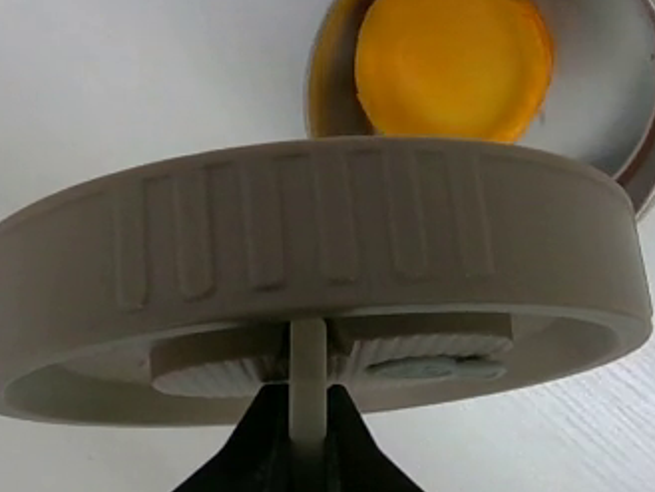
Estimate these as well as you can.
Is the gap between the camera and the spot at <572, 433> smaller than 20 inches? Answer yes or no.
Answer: Yes
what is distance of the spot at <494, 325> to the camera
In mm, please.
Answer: Looks like 127 millimeters.
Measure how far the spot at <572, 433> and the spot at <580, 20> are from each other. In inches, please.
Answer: Estimated: 6.4 inches.
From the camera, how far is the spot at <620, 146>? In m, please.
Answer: Depth: 0.267 meters.
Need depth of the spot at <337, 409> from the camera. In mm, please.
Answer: That's 125 millimeters.
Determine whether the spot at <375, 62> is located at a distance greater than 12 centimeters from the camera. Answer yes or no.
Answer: Yes
